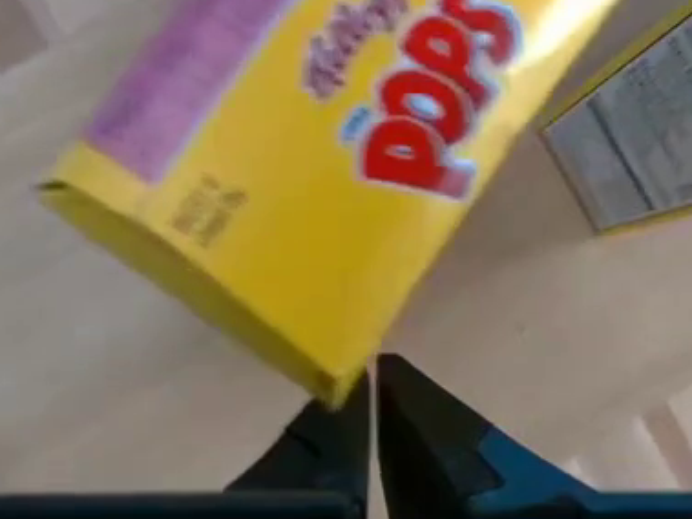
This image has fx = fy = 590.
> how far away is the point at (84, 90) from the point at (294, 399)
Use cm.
Around 12.0 cm.
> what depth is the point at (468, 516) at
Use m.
Around 0.057 m.
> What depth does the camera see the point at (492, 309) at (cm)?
Around 19.2 cm.
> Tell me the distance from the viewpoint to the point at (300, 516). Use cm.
Around 3.5 cm.
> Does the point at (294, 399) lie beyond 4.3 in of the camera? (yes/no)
Yes.
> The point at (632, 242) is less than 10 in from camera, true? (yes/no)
Yes.
